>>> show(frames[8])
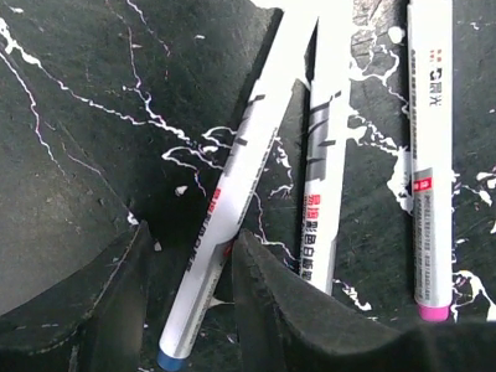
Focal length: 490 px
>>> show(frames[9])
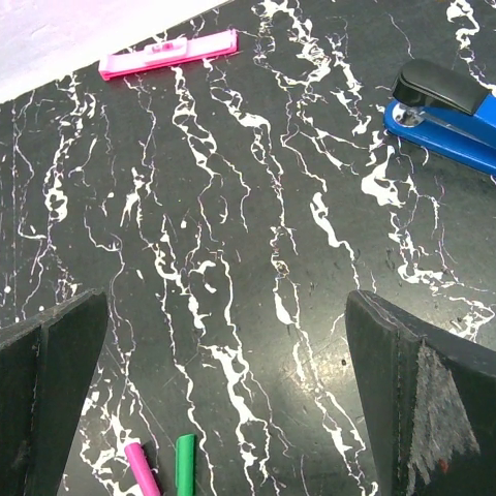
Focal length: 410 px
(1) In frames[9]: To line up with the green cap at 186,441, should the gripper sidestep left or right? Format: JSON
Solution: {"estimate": "left"}
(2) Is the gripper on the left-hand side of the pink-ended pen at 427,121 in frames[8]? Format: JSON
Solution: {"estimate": true}
